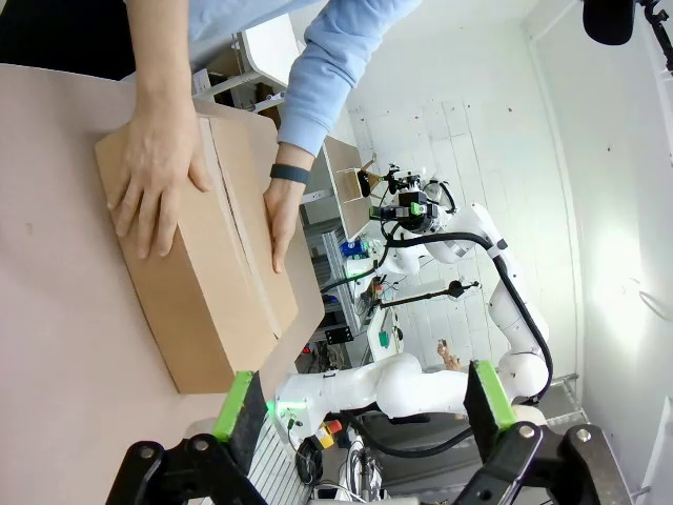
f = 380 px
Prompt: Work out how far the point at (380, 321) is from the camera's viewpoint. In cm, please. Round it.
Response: Roughly 237 centimeters.

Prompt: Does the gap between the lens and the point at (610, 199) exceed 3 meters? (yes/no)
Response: No.

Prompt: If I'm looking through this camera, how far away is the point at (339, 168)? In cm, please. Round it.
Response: Roughly 209 centimeters.

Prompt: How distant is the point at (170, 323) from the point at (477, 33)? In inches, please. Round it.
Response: Roughly 131 inches.

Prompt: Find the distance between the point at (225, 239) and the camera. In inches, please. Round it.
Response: Roughly 19 inches.

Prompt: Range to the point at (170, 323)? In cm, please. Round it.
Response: Roughly 44 centimeters.

